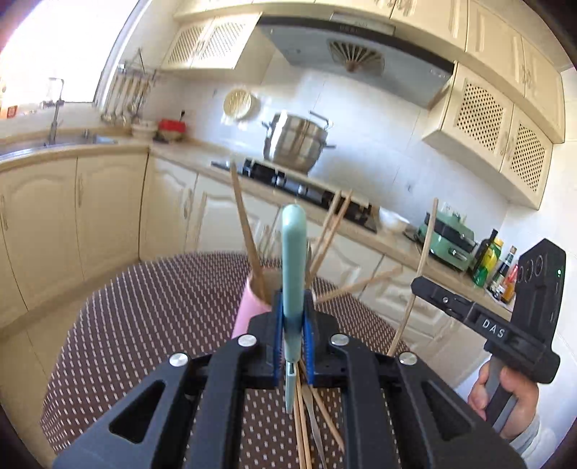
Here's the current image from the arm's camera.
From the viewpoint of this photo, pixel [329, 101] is 1.118 metres away.
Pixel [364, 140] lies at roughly 1.124 metres from the camera.
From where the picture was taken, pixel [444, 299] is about 0.139 metres away.
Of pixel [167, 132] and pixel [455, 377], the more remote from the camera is pixel [167, 132].
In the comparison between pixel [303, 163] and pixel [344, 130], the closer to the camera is pixel [303, 163].
